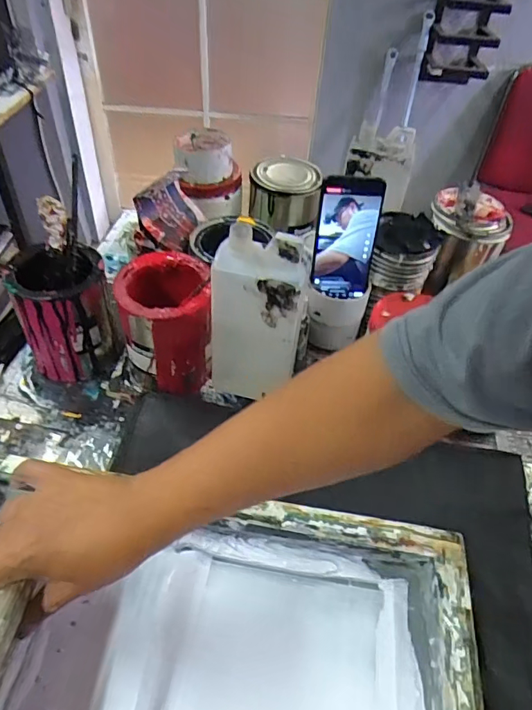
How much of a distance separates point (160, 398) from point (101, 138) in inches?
74.31

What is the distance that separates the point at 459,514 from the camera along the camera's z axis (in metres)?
0.502

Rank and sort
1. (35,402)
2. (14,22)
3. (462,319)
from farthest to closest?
(14,22) → (35,402) → (462,319)

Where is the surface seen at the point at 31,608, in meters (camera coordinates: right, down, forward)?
(-0.183, 0.198, 0.380)

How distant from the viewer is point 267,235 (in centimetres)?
64.1

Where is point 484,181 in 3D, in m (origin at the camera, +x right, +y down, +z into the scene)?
(0.901, -0.715, 2.010)

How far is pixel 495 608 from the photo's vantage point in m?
0.452

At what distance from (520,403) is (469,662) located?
0.848 ft

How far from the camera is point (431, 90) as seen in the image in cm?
165.6

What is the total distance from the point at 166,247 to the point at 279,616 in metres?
0.437

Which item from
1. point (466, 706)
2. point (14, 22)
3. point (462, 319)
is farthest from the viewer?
point (14, 22)

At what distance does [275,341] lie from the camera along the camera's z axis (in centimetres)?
53.0

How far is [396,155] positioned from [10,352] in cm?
70.2

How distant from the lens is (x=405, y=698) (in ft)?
1.371

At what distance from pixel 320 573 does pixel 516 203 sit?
169.7 centimetres

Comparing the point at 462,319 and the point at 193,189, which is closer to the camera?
the point at 462,319

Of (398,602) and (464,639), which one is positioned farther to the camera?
(398,602)

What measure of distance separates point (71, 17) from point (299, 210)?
1.560 m

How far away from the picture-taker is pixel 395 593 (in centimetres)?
47.6

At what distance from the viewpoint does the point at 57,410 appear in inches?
23.72

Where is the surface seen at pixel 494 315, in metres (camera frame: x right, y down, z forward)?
(0.129, -0.022, 0.276)

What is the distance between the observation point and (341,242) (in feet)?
2.014

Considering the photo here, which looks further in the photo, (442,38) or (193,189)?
(442,38)
